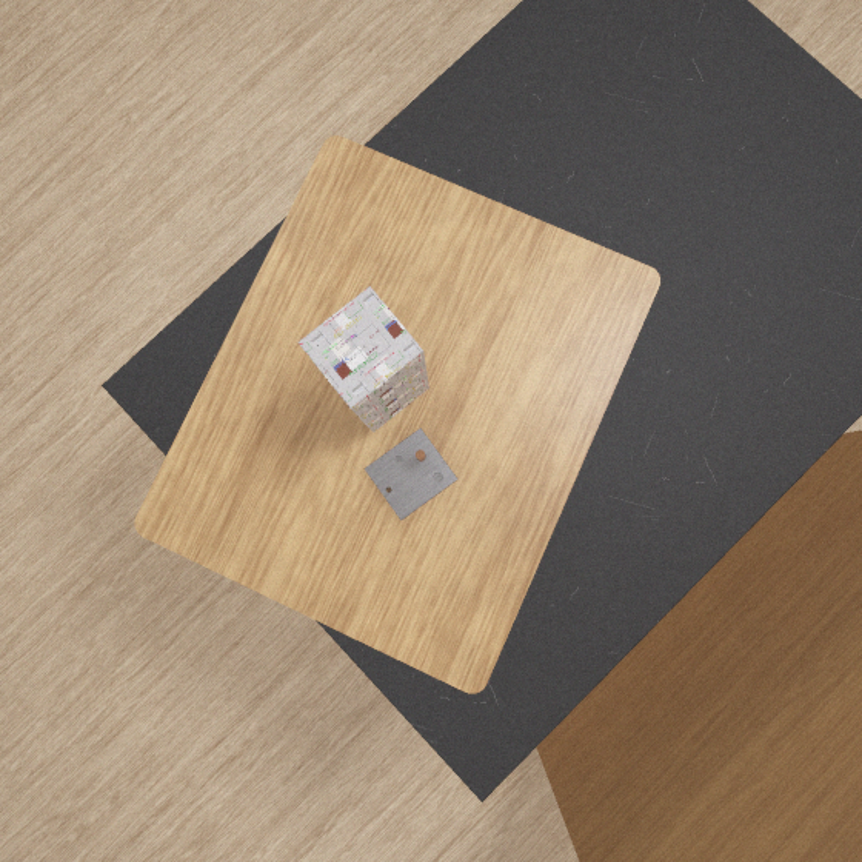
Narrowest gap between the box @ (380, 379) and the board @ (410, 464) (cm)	2.7 cm
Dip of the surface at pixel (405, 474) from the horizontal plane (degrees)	0 deg
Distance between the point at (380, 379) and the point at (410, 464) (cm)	18.1 cm
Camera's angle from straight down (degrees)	7 deg
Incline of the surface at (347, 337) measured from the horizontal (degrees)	0 deg
